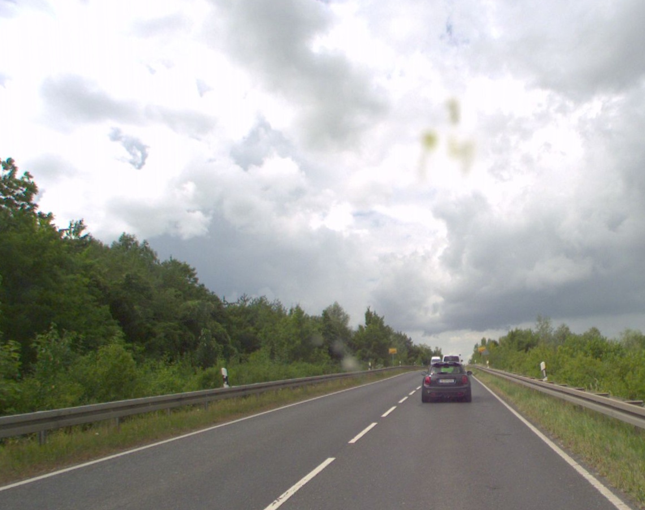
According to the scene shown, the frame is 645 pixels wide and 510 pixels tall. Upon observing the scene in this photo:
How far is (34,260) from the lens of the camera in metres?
24.3

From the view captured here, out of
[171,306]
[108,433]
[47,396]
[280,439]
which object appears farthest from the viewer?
[171,306]

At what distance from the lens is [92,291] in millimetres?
32378

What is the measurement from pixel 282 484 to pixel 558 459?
12.7ft

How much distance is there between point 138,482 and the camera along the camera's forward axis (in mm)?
7298

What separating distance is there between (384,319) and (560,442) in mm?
68876

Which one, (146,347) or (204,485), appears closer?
(204,485)

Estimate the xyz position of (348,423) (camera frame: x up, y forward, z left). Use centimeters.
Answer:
(-386, 1251, -62)

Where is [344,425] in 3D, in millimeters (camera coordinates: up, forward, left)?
(-3833, 12279, -518)

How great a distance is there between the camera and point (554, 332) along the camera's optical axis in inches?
2584

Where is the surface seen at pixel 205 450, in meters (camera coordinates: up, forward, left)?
(-3.31, 9.59, 1.94)

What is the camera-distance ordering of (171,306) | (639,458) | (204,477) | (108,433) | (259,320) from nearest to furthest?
(639,458) < (204,477) < (108,433) < (171,306) < (259,320)

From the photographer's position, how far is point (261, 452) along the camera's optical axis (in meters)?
9.18

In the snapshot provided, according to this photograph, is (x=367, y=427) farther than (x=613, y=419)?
Yes

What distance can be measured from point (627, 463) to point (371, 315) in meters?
74.1

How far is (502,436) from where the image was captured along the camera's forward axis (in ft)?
31.7

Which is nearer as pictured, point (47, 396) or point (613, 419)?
point (613, 419)

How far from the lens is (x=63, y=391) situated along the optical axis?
14.0 m

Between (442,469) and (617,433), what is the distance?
3.16 m

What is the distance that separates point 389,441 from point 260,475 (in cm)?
322

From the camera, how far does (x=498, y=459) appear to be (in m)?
7.30

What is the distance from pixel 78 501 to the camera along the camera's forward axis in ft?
21.2

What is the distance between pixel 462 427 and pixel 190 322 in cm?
4457
